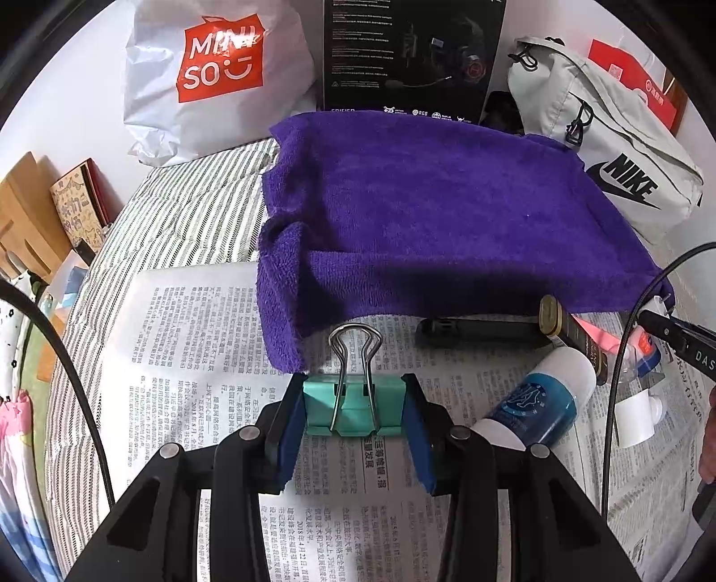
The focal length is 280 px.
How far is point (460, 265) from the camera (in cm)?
11.8
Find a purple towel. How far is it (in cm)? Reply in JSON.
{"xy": [398, 215], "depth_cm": 18.0}
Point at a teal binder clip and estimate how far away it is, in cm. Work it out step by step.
Position in the image: (366, 403)
Edge pixels: (306, 380), (402, 380)
Size in pixels = 402 − 306 = 96 px
True size ≈ 3.9 cm
Depth = focal length × true size ÷ size in pixels = 280 × 3.9 ÷ 96 = 11.4 cm
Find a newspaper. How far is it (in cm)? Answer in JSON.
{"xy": [187, 372], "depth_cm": 12.1}
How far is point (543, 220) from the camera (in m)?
0.193
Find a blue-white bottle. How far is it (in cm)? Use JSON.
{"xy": [543, 407], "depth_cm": 8.7}
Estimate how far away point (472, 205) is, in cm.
19.2
